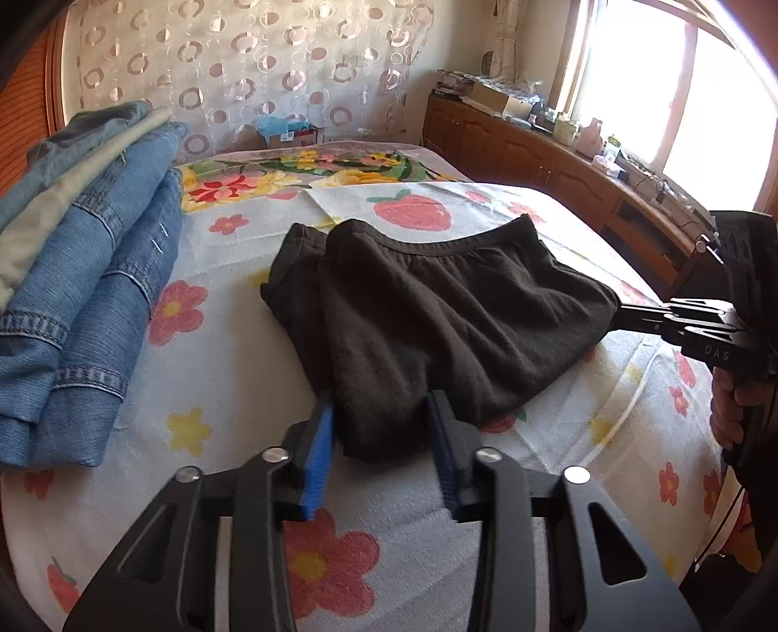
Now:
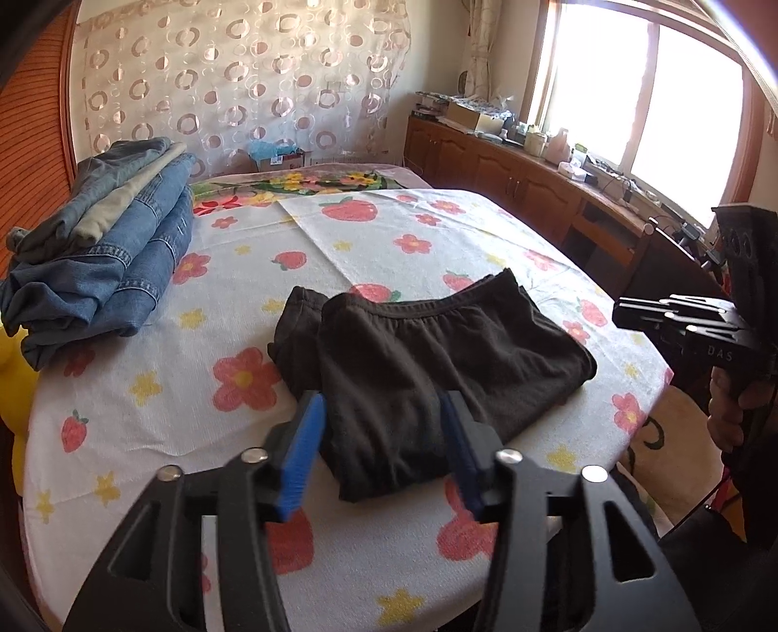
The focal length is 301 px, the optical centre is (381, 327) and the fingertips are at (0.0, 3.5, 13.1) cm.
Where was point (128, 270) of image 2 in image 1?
[66, 348]
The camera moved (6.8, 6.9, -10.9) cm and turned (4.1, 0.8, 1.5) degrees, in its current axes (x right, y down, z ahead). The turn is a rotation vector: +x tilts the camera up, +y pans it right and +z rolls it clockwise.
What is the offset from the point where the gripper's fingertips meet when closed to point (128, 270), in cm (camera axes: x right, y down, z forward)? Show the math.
Same point in image 1: (66, 348)
Lens distortion: too large to triangulate
Estimated depth: about 19.1 cm
Right of the camera: about -22.1 cm
Down from the camera: about -5.0 cm
Offset = (right, down, depth) - fingertips = (-22.1, -5.0, 19.1) - (0.0, 3.5, 13.1) = (-22.1, -8.5, 6.0) cm
Would the fingertips close on that exact spot? no
